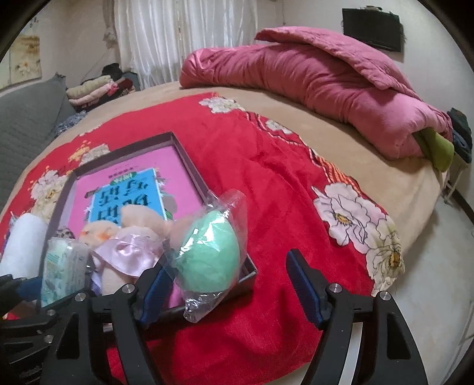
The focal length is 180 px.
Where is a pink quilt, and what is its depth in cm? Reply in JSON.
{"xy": [341, 78], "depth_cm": 33.7}
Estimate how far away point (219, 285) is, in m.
0.090
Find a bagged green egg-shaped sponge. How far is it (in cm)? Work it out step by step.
Pixel: (208, 262)
Edge pixels: (178, 253), (239, 250)
Apparent size = sqrt((239 - 178)^2 + (253 - 250)^2) = 61 px
True size: about 3.3 cm
Distance from the camera = focal length * true size / apparent size = 180 * 3.3 / 61 = 9.7 cm
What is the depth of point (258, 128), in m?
0.354
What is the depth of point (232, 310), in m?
0.123
